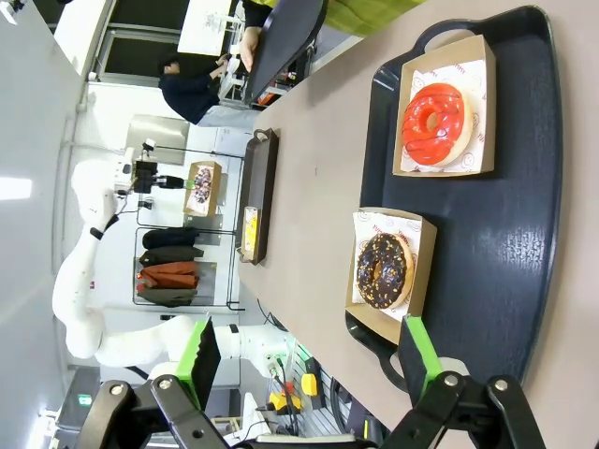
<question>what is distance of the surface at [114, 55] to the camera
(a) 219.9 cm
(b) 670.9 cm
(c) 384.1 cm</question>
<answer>(c) 384.1 cm</answer>
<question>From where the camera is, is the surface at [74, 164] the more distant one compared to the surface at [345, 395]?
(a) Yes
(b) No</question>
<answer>(a) Yes</answer>
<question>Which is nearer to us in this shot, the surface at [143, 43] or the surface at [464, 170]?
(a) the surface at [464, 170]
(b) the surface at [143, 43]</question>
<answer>(a) the surface at [464, 170]</answer>
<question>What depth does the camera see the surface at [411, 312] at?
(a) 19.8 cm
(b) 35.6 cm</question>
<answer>(b) 35.6 cm</answer>
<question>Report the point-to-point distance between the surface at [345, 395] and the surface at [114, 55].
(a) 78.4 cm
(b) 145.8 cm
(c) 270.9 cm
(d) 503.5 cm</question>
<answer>(d) 503.5 cm</answer>
